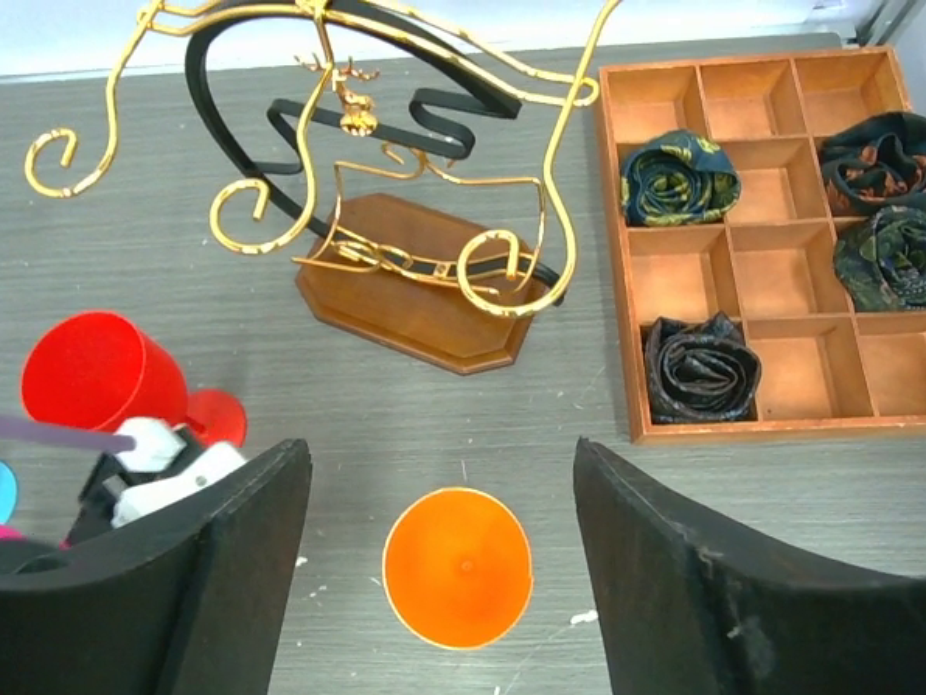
the orange bowl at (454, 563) offset from the jaw tips along pointing direction: 0.09 m
